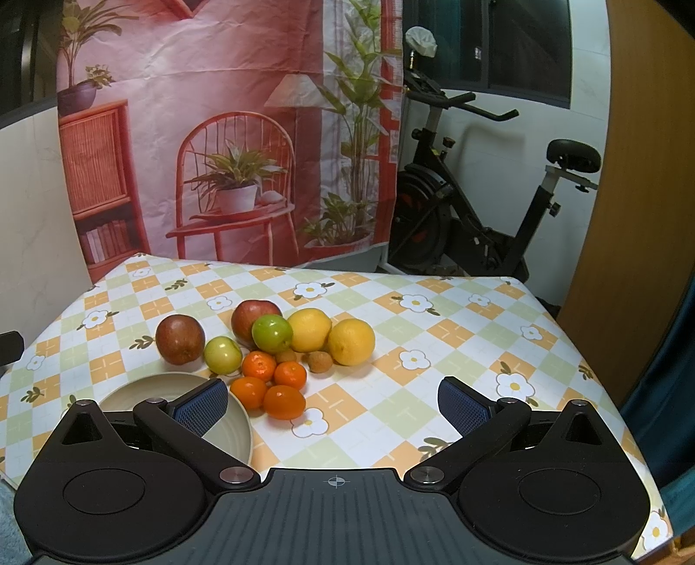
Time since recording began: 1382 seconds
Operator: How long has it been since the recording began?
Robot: It has been 1382 seconds since the recording began.
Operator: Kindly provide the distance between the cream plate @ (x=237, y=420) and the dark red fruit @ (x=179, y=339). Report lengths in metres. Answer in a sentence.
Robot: The straight-line distance between the cream plate @ (x=237, y=420) and the dark red fruit @ (x=179, y=339) is 0.103 m.
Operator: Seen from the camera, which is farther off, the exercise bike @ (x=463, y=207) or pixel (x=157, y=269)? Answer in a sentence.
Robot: Looking at the exercise bike @ (x=463, y=207) and pixel (x=157, y=269), the one further back is the exercise bike @ (x=463, y=207).
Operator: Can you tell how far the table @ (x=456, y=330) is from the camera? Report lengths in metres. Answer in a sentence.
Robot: Seen from the camera, the table @ (x=456, y=330) lies at a depth of 0.370 m.
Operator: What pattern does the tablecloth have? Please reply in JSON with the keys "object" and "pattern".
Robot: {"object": "tablecloth", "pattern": "checks with white flowers and leaves"}
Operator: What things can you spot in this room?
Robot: I can see assorted fruit, a plate, a table with a patterned cover, a printed backdrop, an exercise bike, a wooden panel, a blue curtain and a black gripper.
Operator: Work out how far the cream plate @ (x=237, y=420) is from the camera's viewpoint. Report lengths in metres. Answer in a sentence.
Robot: The camera is separated from the cream plate @ (x=237, y=420) by 0.238 m.
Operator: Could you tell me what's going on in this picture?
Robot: A black two-jawed gripper is held over a table where a group of colourful fruit sits beside a plate, with a pink printed backdrop and an exercise bike behind.
